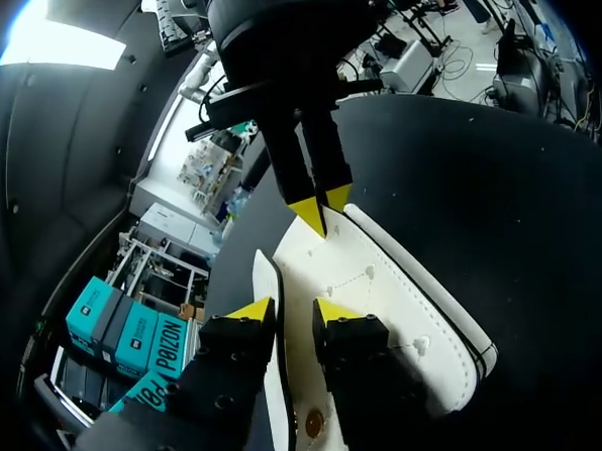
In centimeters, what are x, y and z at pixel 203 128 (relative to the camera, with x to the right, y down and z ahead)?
(-5.8, -5.8, 10.9)

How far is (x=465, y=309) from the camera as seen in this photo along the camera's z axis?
0.09 metres

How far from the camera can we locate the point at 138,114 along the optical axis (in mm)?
3190

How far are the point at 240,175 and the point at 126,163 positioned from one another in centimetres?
287.7

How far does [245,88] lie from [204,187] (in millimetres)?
5311

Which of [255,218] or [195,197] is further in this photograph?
[195,197]

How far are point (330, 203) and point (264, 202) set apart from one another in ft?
1.27

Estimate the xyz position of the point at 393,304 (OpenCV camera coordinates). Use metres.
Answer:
(0.043, 0.036, 0.088)

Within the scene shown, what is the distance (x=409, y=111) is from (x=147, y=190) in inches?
211.74

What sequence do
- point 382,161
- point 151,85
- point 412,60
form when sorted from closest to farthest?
point 382,161
point 412,60
point 151,85

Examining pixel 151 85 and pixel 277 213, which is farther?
pixel 151 85

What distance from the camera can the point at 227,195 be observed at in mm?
4631

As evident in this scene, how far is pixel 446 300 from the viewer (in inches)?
3.80

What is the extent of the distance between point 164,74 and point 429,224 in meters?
5.32

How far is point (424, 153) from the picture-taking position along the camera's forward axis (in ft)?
0.53

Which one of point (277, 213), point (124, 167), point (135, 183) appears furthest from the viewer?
point (135, 183)

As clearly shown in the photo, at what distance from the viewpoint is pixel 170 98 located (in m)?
3.46

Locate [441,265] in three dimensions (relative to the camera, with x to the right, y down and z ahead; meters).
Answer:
(0.092, 0.026, 0.115)

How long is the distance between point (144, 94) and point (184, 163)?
2055 millimetres

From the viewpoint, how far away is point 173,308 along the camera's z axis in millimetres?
2375

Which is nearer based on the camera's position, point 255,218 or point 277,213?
point 277,213

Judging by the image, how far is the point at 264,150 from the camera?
981 mm

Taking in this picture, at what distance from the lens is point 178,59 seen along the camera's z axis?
9.872ft
